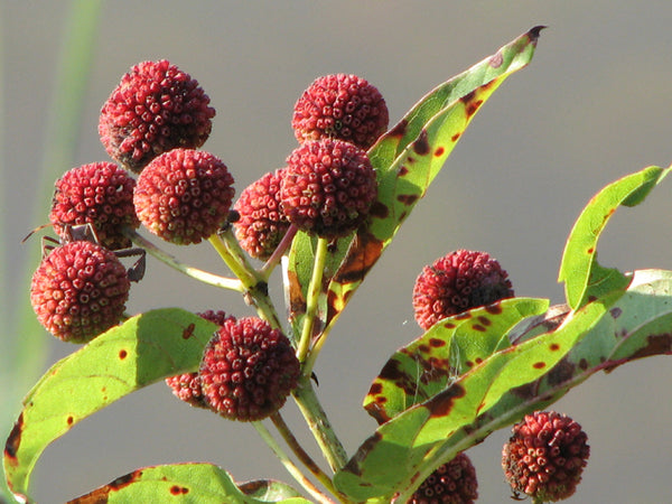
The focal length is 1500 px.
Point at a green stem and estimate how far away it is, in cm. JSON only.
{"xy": [313, 298], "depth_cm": 25.9}
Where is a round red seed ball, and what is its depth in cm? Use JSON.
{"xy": [154, 114], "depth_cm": 27.3}
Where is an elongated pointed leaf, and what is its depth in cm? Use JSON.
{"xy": [404, 175], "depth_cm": 25.8}
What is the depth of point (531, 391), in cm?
25.8
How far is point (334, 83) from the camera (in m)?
0.286
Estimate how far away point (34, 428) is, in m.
0.248
